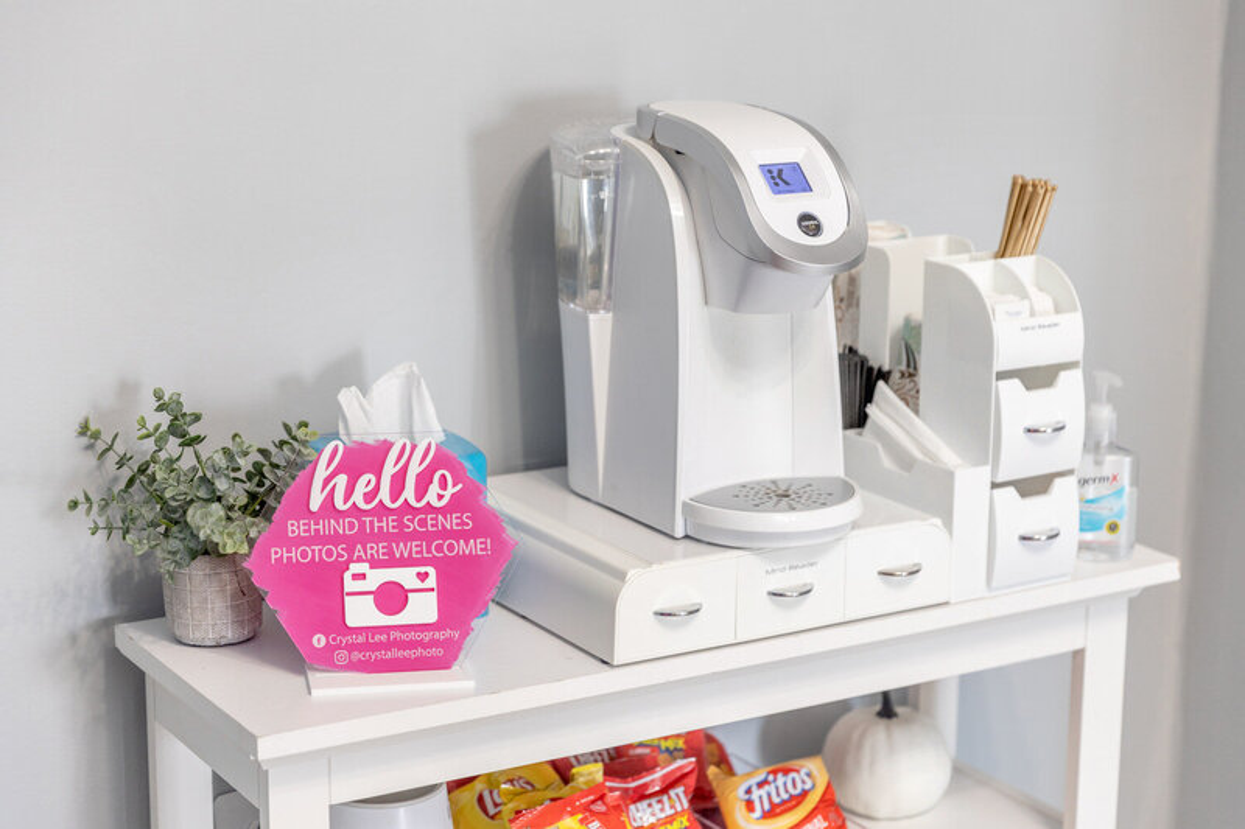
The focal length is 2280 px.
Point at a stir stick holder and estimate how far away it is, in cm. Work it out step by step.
Location: (1009, 400)
Edge pixels: (984, 254), (1040, 580)
Apparent span = sqrt((1040 - 984)**2 + (580 - 254)**2) = 331 px
Actual span ~ 26.8 cm
Distance = focal length * actual span / apparent span = 2280 * 26.8 / 331 = 184.6 cm
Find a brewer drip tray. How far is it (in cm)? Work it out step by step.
Location: (774, 512)
Edge pixels: (683, 518), (859, 506)
Apparent span = sqrt((859 - 683)**2 + (518 - 506)**2) = 176 px
Actual span ~ 13.3 cm
Distance = focal length * actual span / apparent span = 2280 * 13.3 / 176 = 172.3 cm
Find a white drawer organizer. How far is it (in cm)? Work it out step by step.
Location: (701, 577)
Edge pixels: (508, 571), (950, 580)
Apparent span = sqrt((950 - 508)**2 + (580 - 571)**2) = 442 px
Actual span ~ 33.8 cm
Distance = focal length * actual span / apparent span = 2280 * 33.8 / 442 = 174.4 cm
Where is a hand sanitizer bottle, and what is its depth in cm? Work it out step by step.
Location: (1105, 482)
Edge pixels: (1102, 372), (1108, 560)
Apparent span = sqrt((1108 - 1102)**2 + (560 - 372)**2) = 188 px
Actual span ~ 16.0 cm
Distance = focal length * actual span / apparent span = 2280 * 16.0 / 188 = 194.0 cm
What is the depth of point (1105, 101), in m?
2.246
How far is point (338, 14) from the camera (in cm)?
182.0
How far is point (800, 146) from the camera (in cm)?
173.6
